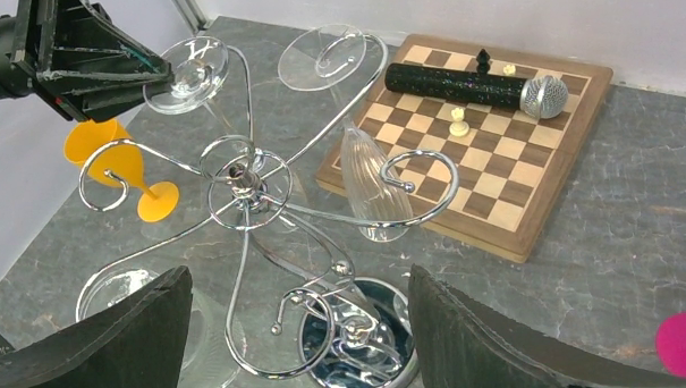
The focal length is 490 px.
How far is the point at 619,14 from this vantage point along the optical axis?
0.614 metres

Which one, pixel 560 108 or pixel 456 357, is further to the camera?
pixel 560 108

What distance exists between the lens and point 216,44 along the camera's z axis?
34.5cm

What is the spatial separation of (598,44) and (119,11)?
787mm

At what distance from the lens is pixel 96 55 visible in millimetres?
334

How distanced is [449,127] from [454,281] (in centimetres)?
21.0

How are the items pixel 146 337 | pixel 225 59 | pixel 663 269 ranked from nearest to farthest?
pixel 146 337 < pixel 225 59 < pixel 663 269

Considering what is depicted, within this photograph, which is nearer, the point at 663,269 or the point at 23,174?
the point at 663,269

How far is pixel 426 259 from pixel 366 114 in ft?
0.773

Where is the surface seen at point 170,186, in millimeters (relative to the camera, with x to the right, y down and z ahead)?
(-277, -12, 767)

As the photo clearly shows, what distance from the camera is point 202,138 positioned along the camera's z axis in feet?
2.669

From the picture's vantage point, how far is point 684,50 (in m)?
0.613

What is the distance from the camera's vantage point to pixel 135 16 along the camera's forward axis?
924 mm

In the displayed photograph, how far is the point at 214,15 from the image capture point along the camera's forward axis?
100.5 cm

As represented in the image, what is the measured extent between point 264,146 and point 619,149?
47.9cm

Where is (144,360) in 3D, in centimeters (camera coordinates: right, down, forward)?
(-4.2, 3.6, 10.0)

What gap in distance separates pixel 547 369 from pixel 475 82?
2.038 feet

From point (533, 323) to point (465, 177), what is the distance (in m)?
0.188

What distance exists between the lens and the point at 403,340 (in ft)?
1.790

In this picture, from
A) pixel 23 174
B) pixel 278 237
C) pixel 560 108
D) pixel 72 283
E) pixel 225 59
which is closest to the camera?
pixel 225 59

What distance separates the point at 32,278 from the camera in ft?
2.427

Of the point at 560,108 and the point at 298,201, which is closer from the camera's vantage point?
the point at 560,108

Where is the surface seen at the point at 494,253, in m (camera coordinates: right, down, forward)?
(0.174, 0.070, 0.580)
